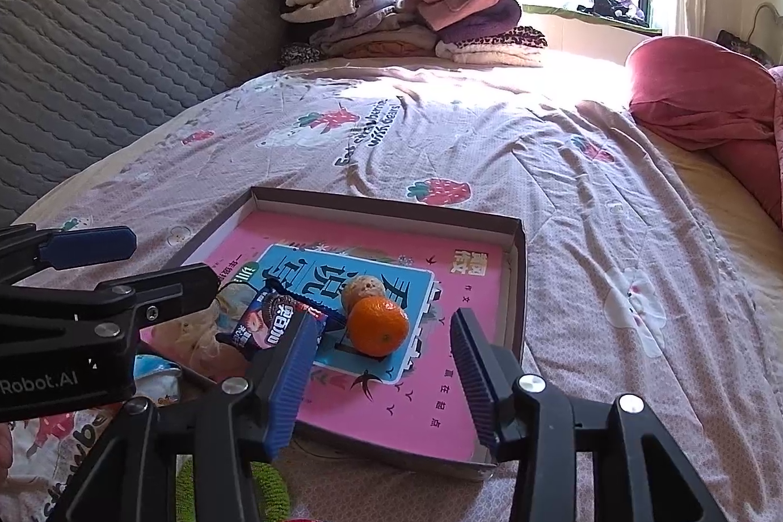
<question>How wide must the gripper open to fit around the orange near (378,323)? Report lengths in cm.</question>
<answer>4.0 centimeters</answer>
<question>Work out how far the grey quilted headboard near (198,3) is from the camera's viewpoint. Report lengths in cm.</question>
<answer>81.5 centimeters</answer>
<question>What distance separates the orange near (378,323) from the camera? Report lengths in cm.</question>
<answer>22.1 centimeters</answer>
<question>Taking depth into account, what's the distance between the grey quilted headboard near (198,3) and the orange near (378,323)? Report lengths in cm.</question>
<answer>113.9 centimeters</answer>
